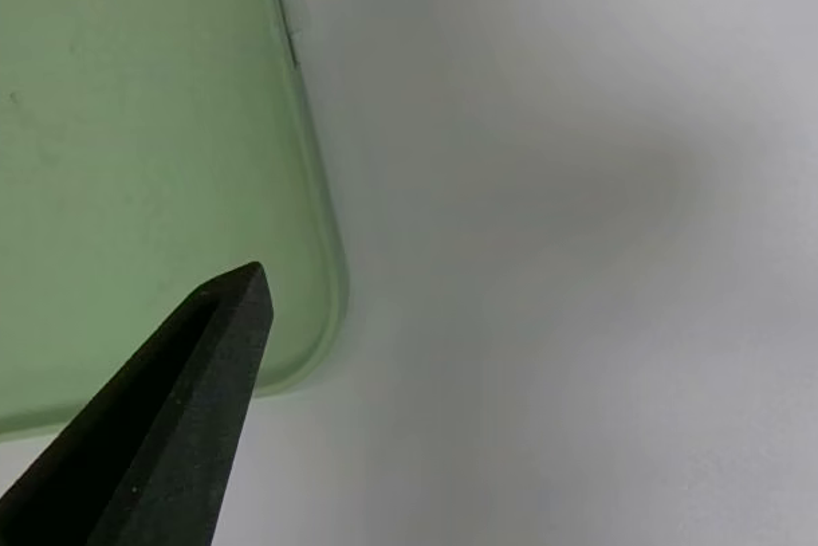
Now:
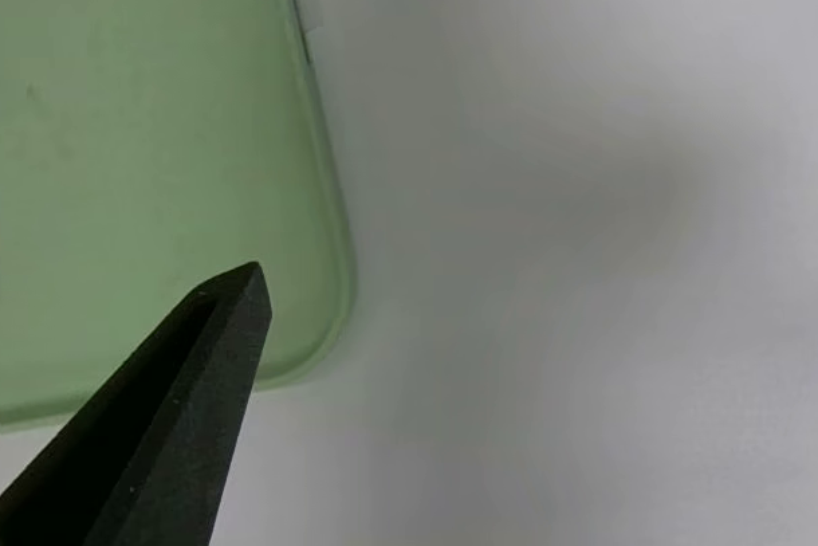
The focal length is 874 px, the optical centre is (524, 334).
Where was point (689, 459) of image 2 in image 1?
[688, 463]
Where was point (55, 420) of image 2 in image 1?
[46, 429]
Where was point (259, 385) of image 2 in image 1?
[258, 389]
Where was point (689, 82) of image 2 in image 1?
[684, 82]
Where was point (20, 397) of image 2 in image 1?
[11, 407]
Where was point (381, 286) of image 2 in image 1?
[374, 291]
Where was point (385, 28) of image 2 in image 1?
[373, 29]
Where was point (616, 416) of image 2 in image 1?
[613, 421]
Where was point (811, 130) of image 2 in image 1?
[809, 130]
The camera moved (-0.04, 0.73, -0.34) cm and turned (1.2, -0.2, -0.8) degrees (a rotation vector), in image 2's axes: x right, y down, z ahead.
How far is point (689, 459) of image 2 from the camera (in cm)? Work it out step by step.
Match in image 1: (688, 463)
Lens distortion: small
With the camera's turn undone = (688, 463) rotated by (-1.2, 0.2, 0.8) degrees = (690, 484)
Parallax in y = 484 - 459 = 25 px
Pixels from centre = 484 - 334 = 150 px
Depth = (focal length * move down - pixels from centre * move ahead) / parallax = (874 * 0.73 - 150 * (-0.34)) / 25 = (638.02 - (-51)) / 25 = 689.02 / 25 = 27.6 cm
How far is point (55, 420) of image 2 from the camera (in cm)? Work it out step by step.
Match in image 1: (46, 429)
Lens distortion: small
With the camera's turn undone = (46, 429) rotated by (-1.2, 0.2, 0.8) degrees = (47, 441)
Parallax in y = 441 - 420 = 21 px
Pixels from centre = 441 - 334 = 107 px
Depth = (focal length * move down - pixels from centre * move ahead) / parallax = (874 * 0.73 - 107 * (-0.34)) / 21 = (638.02 - (-36.38)) / 21 = 674.4 / 21 = 32.1 cm
